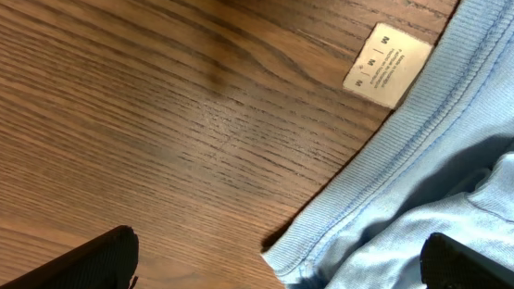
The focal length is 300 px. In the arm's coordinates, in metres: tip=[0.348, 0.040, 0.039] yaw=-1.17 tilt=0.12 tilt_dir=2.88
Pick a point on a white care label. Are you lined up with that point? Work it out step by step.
White care label: pixel (393, 57)
Spot straight below the gripper: (288, 156)
Error right in the picture ≈ 0.037 m
Error up in the picture ≈ 0.046 m
Picture right, in the arm's axes = (cos(yaw), sin(yaw)) = (cos(-1.17), sin(-1.17)) = (0.390, -0.921)
Picture up, in the arm's axes = (-sin(yaw), cos(yaw)) = (0.921, 0.390)
Move = error right * picture right + error up * picture up = 0.037 * (0.390, -0.921) + 0.046 * (0.921, 0.390) = (0.057, -0.016) m
New position = tip + move = (0.348, 0.040) + (0.057, -0.016) = (0.405, 0.024) m
Distance to move = sqrt(0.057^2 + (-0.016)^2) = 0.059 m
Lined up (within 0.02 m)? 0.059 >= 0.02, so no
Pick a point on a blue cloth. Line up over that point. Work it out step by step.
Blue cloth: pixel (462, 172)
Spot straight below the gripper: (288, 156)
Error right in the picture ≈ 0.077 m
Error up in the picture ≈ -0.005 m
Picture right, in the arm's axes = (cos(yaw), sin(yaw)) = (cos(-1.17), sin(-1.17)) = (0.390, -0.921)
Picture up, in the arm's axes = (-sin(yaw), cos(yaw)) = (0.921, 0.390)
Move = error right * picture right + error up * picture up = 0.077 * (0.390, -0.921) + (-0.005) * (0.921, 0.390) = (0.025, -0.073) m
New position = tip + move = (0.348, 0.040) + (0.025, -0.073) = (0.373, -0.033) m
Distance to move = sqrt(0.025^2 + (-0.073)^2) = 0.077 m
Lined up before the move (within 0.02 m)? 0.077 >= 0.02, so no
